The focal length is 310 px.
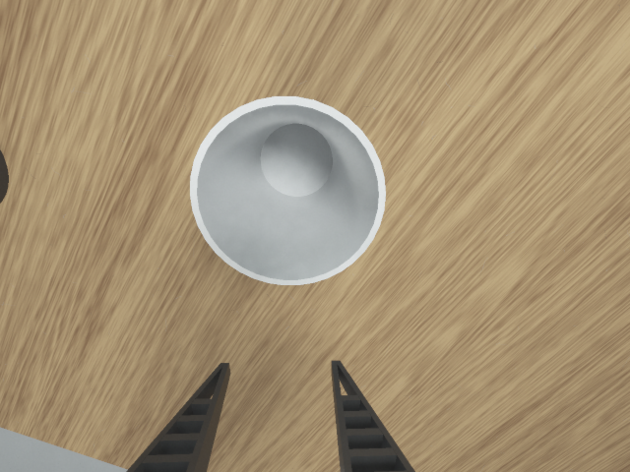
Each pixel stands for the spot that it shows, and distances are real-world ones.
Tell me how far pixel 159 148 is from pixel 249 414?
28.9 centimetres

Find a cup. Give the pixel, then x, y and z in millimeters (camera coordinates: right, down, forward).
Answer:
(287, 191), at (-21, -35, 243)

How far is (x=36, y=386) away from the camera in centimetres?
32.3

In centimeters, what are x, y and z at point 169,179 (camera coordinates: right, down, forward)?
(-11.3, -4.4, 24.2)

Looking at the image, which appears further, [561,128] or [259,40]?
[561,128]

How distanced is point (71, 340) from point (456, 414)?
410 mm

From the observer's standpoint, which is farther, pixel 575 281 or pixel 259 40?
pixel 575 281

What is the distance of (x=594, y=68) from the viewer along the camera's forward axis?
217mm

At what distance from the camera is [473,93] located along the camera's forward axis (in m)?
0.222

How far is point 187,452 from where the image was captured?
0.093 m

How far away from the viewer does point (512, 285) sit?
286 mm

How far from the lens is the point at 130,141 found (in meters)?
0.230

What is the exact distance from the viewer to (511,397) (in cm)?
34.3

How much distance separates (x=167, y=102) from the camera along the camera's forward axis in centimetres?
22.0

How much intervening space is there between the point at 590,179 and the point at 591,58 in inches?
3.51

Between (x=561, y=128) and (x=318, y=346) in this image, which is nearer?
(x=561, y=128)

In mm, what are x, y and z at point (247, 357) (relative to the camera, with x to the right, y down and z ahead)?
(-68, 122, 313)

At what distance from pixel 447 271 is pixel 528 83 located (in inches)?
6.12
